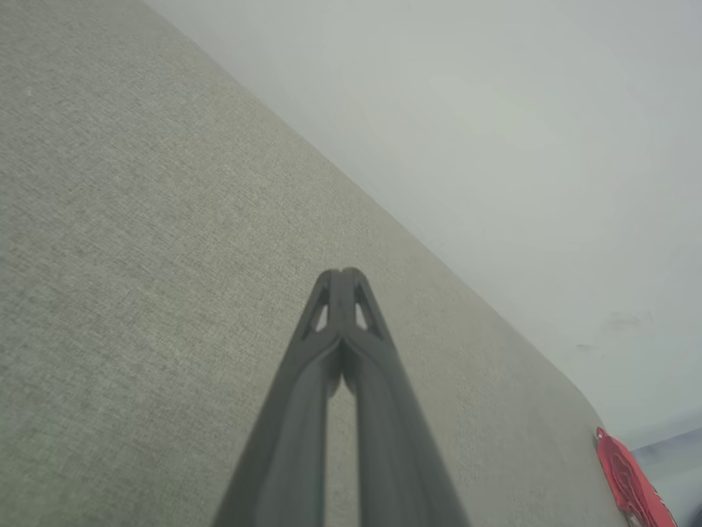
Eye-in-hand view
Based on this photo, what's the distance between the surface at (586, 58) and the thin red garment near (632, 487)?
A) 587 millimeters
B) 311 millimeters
A) 587 millimeters
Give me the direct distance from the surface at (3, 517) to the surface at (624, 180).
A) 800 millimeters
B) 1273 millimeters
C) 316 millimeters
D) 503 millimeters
A) 800 millimeters
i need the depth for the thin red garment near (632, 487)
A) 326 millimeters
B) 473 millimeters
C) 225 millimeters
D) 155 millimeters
B) 473 millimeters
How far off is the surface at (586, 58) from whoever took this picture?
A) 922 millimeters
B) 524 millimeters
B) 524 millimeters
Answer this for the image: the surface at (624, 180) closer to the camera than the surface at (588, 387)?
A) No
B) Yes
B) Yes
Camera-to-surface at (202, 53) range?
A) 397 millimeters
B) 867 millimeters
A) 397 millimeters
